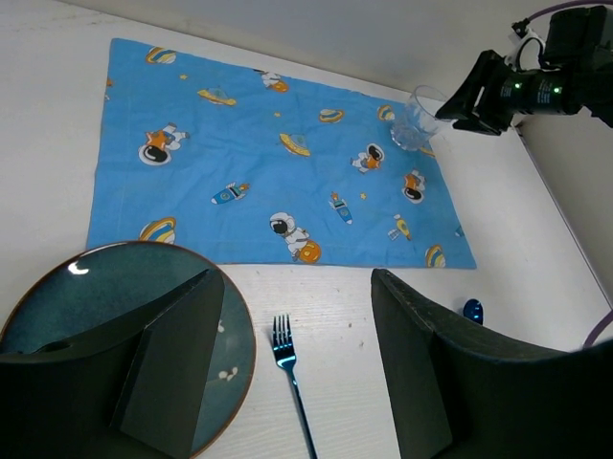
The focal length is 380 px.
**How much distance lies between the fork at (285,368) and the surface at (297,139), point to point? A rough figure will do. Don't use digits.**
thirty-four centimetres

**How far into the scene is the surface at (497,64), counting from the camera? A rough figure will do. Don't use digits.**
fifty-four centimetres

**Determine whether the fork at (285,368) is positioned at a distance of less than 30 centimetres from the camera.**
nope

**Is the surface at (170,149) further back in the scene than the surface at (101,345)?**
yep

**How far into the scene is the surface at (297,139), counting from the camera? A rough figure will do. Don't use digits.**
fifty-eight centimetres

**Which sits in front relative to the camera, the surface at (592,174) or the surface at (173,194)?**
the surface at (173,194)

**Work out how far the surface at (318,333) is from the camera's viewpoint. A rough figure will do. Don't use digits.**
forty-four centimetres

